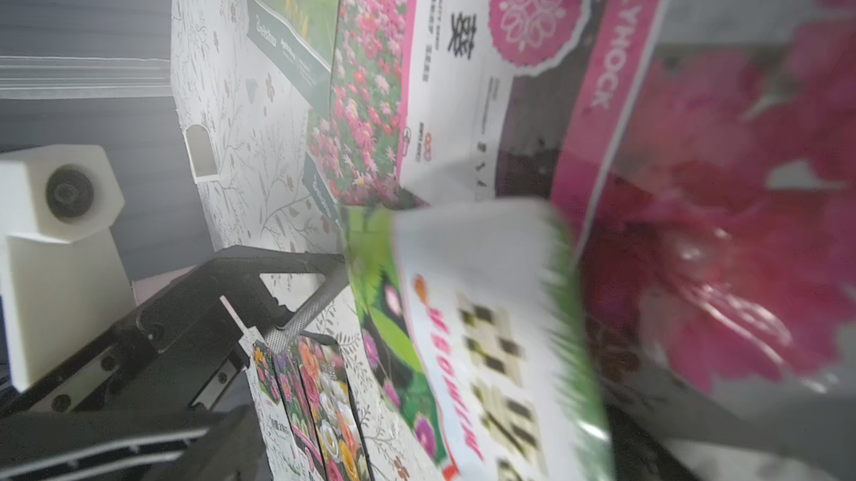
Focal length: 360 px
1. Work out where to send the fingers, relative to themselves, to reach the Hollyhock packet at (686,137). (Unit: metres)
Right 0.047 m; up 0.070 m; forward 0.005 m
